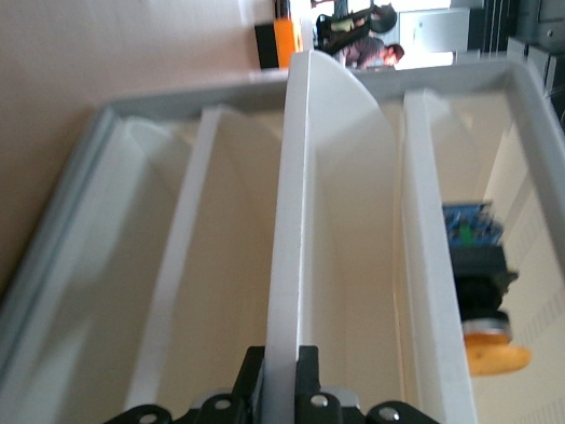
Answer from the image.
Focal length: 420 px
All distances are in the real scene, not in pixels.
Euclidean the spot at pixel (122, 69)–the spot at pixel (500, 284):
30.2cm
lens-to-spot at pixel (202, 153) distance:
25.7cm
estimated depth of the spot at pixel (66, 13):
27.1cm
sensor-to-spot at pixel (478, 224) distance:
19.9cm
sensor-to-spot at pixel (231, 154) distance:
28.7cm
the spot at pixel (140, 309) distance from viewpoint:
29.1cm
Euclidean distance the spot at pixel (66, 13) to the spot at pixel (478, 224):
27.7cm
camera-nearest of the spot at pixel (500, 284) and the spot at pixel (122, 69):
The spot at pixel (500, 284)
